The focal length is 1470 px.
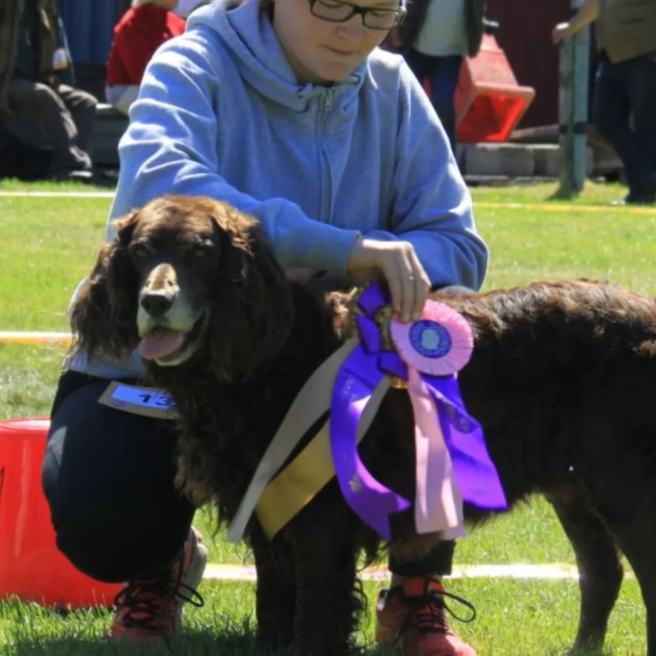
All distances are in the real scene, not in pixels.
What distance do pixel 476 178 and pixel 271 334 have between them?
12.7m

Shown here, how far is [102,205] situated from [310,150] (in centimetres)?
819

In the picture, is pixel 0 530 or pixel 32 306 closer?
pixel 0 530

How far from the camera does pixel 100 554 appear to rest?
3.52 meters

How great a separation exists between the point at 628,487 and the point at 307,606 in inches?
31.5

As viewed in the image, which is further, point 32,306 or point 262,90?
point 32,306

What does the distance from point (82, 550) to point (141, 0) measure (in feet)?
30.4

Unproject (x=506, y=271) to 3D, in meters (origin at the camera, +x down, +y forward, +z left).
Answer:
(-0.33, 8.72, -1.06)

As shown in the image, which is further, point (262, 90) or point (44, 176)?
point (44, 176)

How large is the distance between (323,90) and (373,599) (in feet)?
4.77

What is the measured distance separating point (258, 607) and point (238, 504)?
43 centimetres

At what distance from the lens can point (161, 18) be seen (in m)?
12.4

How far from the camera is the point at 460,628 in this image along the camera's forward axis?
3.83 metres

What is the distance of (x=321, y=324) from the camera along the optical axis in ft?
10.7

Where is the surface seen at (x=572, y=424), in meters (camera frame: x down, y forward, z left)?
(0.22, 3.40, -0.56)

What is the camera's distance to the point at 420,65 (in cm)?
1171

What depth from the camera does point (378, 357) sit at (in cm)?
324

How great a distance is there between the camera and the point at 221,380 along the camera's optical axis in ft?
10.3

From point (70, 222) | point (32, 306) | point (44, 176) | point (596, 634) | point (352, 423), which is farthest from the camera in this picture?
point (44, 176)

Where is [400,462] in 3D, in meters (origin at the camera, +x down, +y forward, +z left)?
(0.30, 3.30, -0.16)

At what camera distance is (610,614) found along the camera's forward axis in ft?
12.5

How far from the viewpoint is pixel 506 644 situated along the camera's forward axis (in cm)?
369

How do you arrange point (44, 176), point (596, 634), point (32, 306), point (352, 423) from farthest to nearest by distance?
point (44, 176)
point (32, 306)
point (596, 634)
point (352, 423)
